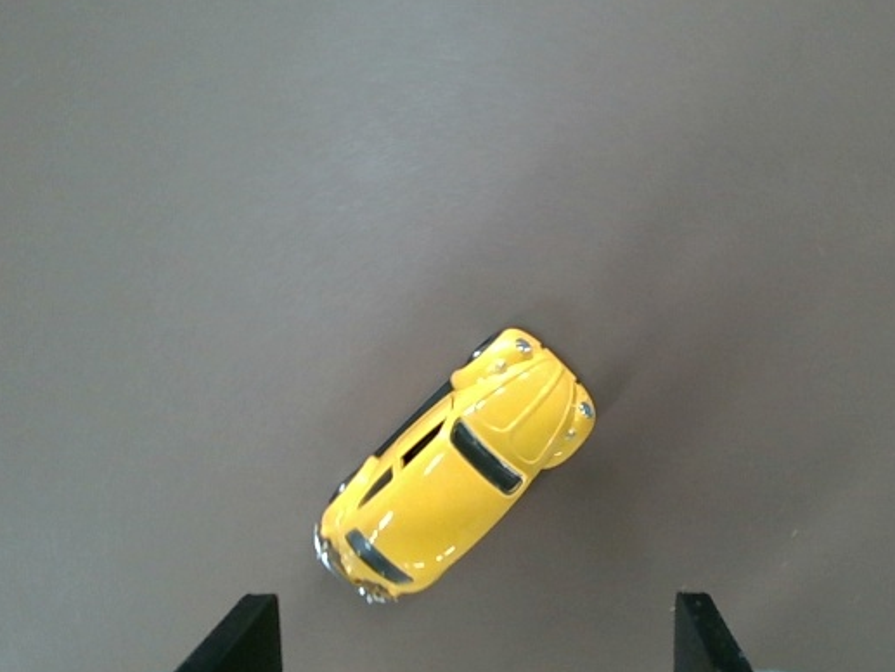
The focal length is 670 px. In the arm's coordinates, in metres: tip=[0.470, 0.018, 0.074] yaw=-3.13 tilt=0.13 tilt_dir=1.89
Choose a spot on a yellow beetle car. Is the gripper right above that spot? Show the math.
Yellow beetle car: pixel (456, 465)
Going straight down, the gripper lands at: (482, 520)
Gap right in the image ~ -0.008 m
Gap up in the image ~ 0.019 m
Image right, in the arm's axes = (cos(yaw), sin(yaw)) = (cos(-3.13), sin(-3.13)) = (-1.000, -0.012)
Image up, in the arm's axes = (-sin(yaw), cos(yaw)) = (0.012, -1.000)
Move = gap right * image right + gap up * image up = -0.008 * (-1.000, -0.012) + 0.019 * (0.012, -1.000) = (0.008, -0.019) m
Goal = tip + move = (0.470, 0.018) + (0.008, -0.019) = (0.478, -0.001) m
Distance to move = sqrt(0.008**2 + (-0.019)**2) = 0.021 m
Lined up (within 0.02 m)? 0.021 >= 0.02, so no
